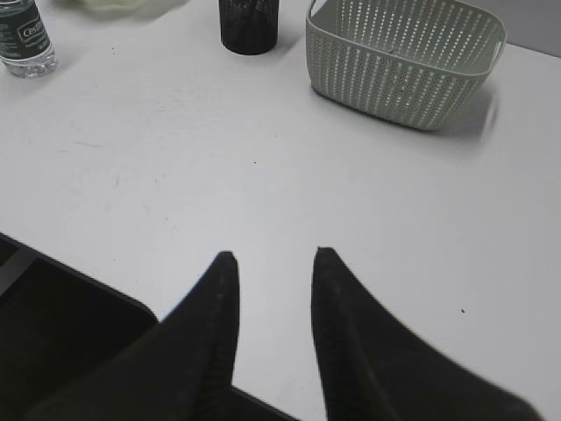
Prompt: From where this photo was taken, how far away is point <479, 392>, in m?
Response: Approximately 0.061 meters

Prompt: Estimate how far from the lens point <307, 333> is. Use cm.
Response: Approximately 33.7 centimeters

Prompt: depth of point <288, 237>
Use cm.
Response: Approximately 39.0 centimeters

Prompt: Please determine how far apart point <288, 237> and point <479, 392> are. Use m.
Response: Approximately 0.331 meters

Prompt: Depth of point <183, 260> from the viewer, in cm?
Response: Approximately 37.1 centimeters

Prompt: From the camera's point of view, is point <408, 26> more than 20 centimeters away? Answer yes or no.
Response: Yes

